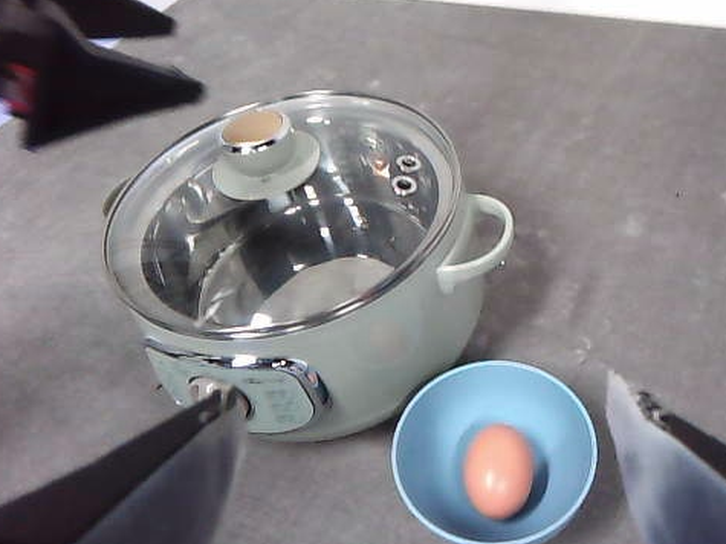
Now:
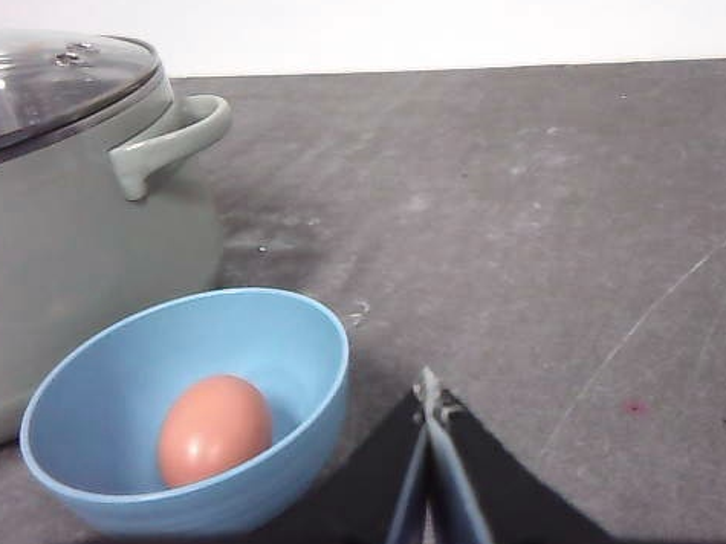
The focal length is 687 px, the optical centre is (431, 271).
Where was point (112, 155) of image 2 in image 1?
[438, 271]
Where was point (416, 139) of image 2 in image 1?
[633, 133]
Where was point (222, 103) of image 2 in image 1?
[508, 214]
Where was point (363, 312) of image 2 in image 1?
[586, 349]
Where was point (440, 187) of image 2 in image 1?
[654, 207]
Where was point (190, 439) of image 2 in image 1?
[487, 480]
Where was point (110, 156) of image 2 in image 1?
[437, 272]
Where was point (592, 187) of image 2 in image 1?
out of view
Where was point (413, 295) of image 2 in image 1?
[628, 339]
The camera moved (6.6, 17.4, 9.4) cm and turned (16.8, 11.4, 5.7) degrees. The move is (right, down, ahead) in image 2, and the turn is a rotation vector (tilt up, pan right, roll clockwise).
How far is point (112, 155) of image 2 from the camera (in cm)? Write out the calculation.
Match in image 1: (438, 271)
Lens distortion: small
With the camera's turn undone = (438, 271) rotated by (-16.8, -11.4, -5.7) degrees = (307, 487)
Shift in y = 487 - 155 = 332 px
Pixels from centre = 487 - 271 = 216 px
Depth = (focal length * move down - pixels from centre * move ahead) / shift = (687 * 17.4 - 216 * 9.4) / 332 = (11953.8 - 2030.4) / 332 = 9923.4 / 332 = 29.9 cm
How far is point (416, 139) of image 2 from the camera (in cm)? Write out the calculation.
Match in image 1: (633, 133)
Lens distortion: small
With the camera's turn undone = (633, 133) rotated by (-16.8, -11.4, -5.7) degrees = (484, 326)
Shift in y = 326 - 139 = 187 px
Pixels from centre = 326 - 271 = 55 px
Depth = (focal length * move down - pixels from centre * move ahead) / shift = (687 * 17.4 - 55 * 9.4) / 187 = (11953.8 - 517) / 187 = 11436.8 / 187 = 61.2 cm
